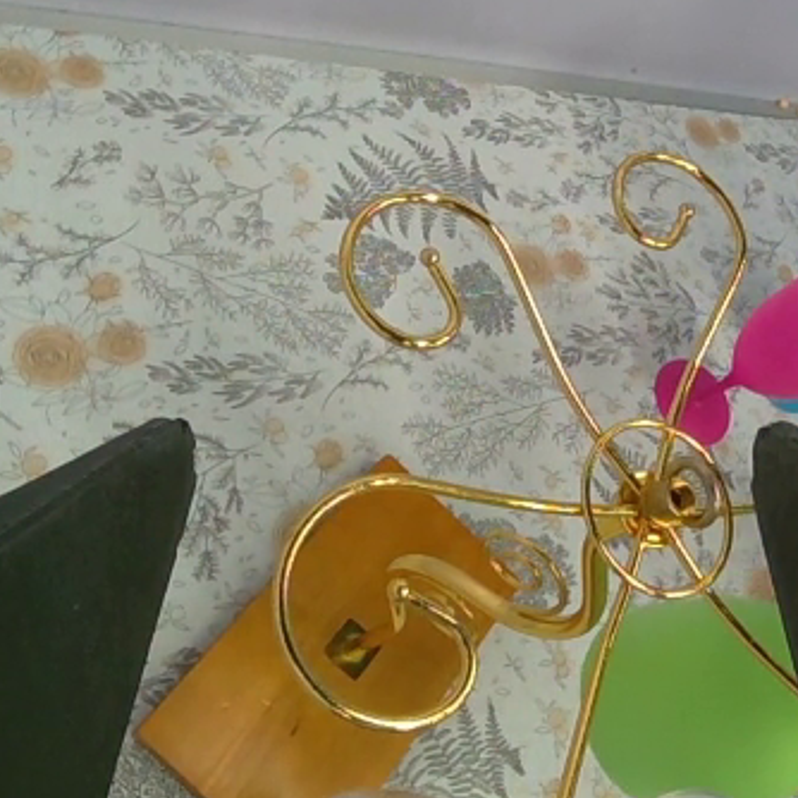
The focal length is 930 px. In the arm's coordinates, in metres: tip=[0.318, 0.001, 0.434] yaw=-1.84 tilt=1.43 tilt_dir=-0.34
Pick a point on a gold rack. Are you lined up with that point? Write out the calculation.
Gold rack: pixel (672, 500)
Where the gripper would land, going straight down: (106, 735)
Error right in the image ≈ 0.115 m
Error up in the image ≈ 0.038 m
Image right, in the arm's axes = (cos(yaw), sin(yaw)) = (cos(-1.84), sin(-1.84)) = (-0.266, -0.964)
Image up, in the arm's axes = (-sin(yaw), cos(yaw)) = (0.964, -0.266)
Move = error right × image right + error up × image up = 0.115 × (-0.266, -0.964) + 0.038 × (0.964, -0.266) = (0.006, -0.121) m
New position = tip + move = (0.318, 0.001) + (0.006, -0.121) = (0.324, -0.120) m
Length of the move = √(0.006² + (-0.121)²) = 0.121 m
Lined up (within 0.02 m)? 0.121 ≥ 0.02, so no
